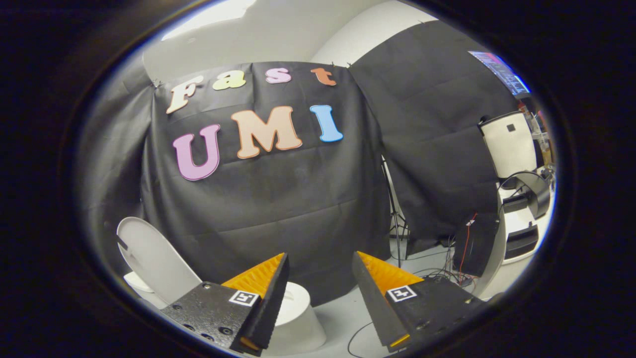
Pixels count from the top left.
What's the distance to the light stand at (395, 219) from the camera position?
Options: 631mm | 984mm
984mm
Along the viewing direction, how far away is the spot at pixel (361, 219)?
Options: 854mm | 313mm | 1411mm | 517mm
854mm
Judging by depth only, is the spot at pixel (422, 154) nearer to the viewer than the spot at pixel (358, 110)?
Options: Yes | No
Yes
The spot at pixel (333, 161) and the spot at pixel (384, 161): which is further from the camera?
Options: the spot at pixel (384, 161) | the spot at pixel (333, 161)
the spot at pixel (384, 161)
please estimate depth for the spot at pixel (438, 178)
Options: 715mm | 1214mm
715mm
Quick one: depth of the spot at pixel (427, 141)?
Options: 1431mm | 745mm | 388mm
745mm
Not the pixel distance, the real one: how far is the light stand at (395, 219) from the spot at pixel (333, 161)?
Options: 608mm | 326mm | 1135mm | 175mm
608mm
